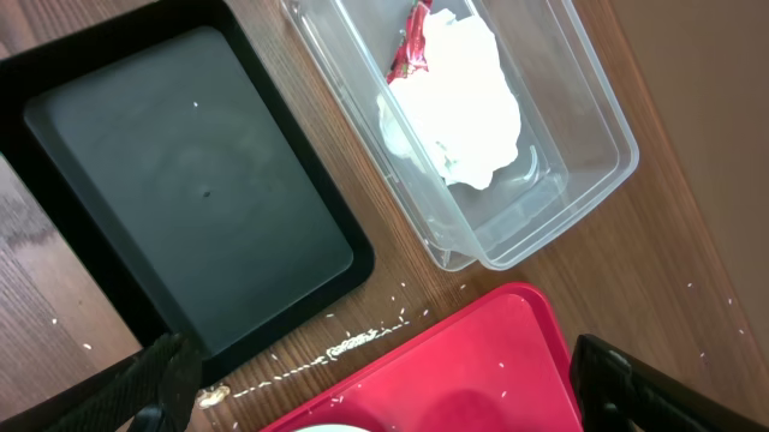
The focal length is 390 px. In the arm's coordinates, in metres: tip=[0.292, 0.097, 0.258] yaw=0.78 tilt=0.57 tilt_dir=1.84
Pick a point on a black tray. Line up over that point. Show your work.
Black tray: at (209, 228)
Going straight down, the gripper lands at: (294, 264)
Gap right in the picture ≈ -0.072 m
Gap up in the picture ≈ 0.033 m
Picture right, in the arm's axes = (cos(yaw), sin(yaw)) = (cos(0.78), sin(0.78)) = (0.711, 0.703)
Picture up, in the arm's axes = (-sin(yaw), cos(yaw)) = (-0.703, 0.711)
Move = gap right * picture right + gap up * picture up = -0.072 * (0.711, 0.703) + 0.033 * (-0.703, 0.711) = (-0.074, -0.027) m
New position = tip + move = (0.292, 0.097) + (-0.074, -0.027) = (0.218, 0.070) m
Distance to move = sqrt((-0.074)^2 + (-0.027)^2) = 0.079 m
Lined up to begin with (within 0.02 m)? 0.079 >= 0.02, so no
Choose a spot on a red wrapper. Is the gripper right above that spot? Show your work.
Red wrapper: at (410, 61)
Going straight down, the gripper lands at: (294, 264)
Gap right in the picture ≈ 0.099 m
Gap up in the picture ≈ 0.189 m
Picture right, in the arm's axes = (cos(yaw), sin(yaw)) = (cos(0.78), sin(0.78)) = (0.711, 0.703)
Picture up, in the arm's axes = (-sin(yaw), cos(yaw)) = (-0.703, 0.711)
Move = gap right * picture right + gap up * picture up = 0.099 * (0.711, 0.703) + 0.189 * (-0.703, 0.711) = (-0.062, 0.204) m
New position = tip + move = (0.292, 0.097) + (-0.062, 0.204) = (0.230, 0.301) m
Distance to move = sqrt((-0.062)^2 + 0.204^2) = 0.213 m
Lined up (within 0.02 m)? 0.213 >= 0.02, so no
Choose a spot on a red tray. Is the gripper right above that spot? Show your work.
Red tray: at (474, 377)
Going straight down, the gripper lands at: (294, 264)
Gap right in the picture ≈ 0.184 m
Gap up in the picture ≈ -0.120 m
Picture right, in the arm's axes = (cos(yaw), sin(yaw)) = (cos(0.78), sin(0.78)) = (0.711, 0.703)
Picture up, in the arm's axes = (-sin(yaw), cos(yaw)) = (-0.703, 0.711)
Move = gap right * picture right + gap up * picture up = 0.184 * (0.711, 0.703) + (-0.120) * (-0.703, 0.711) = (0.215, 0.044) m
New position = tip + move = (0.292, 0.097) + (0.215, 0.044) = (0.507, 0.141) m
Distance to move = sqrt(0.215^2 + 0.044^2) = 0.219 m
Lined up (within 0.02 m)? 0.219 >= 0.02, so no
